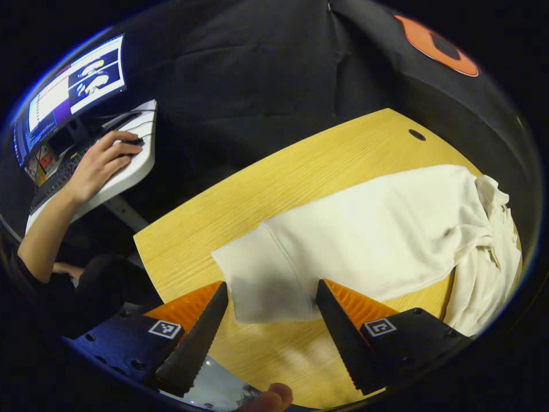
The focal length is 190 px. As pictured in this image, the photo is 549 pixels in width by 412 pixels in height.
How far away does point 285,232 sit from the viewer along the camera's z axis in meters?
0.169

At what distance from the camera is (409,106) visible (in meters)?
0.397

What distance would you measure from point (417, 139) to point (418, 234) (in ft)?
1.041

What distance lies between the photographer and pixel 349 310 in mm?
85

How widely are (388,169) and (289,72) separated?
56.0cm

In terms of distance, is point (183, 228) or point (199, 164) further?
point (199, 164)

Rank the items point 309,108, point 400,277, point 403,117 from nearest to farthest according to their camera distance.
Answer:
1. point 400,277
2. point 403,117
3. point 309,108

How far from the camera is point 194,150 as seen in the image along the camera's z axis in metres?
0.745

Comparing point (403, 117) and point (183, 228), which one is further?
point (403, 117)

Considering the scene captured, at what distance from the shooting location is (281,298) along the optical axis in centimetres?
13.4

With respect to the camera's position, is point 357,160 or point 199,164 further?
point 199,164

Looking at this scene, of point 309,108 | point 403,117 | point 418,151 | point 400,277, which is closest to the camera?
point 400,277

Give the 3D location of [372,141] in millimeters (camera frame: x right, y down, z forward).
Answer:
(175, -132, 276)

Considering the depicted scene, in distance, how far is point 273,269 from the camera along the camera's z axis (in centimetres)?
14.9

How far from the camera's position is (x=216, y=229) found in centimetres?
17.7

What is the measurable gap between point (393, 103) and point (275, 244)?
2.236 ft

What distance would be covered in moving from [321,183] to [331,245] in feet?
0.288

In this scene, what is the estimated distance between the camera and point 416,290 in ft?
0.415

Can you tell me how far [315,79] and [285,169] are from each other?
58.2 centimetres

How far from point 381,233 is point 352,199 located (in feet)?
0.173

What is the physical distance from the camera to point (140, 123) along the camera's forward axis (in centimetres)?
34.9

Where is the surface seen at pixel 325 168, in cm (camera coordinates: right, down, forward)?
(6.6, -5.6, 22.9)

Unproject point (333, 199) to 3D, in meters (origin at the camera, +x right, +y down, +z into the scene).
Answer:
(0.064, -0.008, 0.191)
